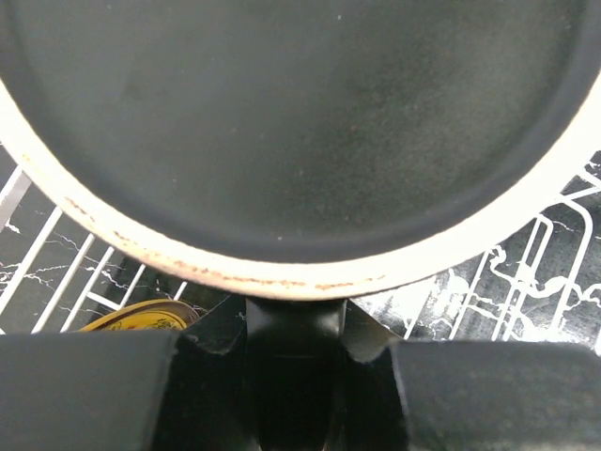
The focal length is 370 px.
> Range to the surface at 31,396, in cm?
3.1
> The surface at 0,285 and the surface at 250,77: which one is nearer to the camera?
surface at 250,77
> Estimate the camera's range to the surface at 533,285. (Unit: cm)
29.8
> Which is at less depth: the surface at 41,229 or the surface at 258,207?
surface at 258,207
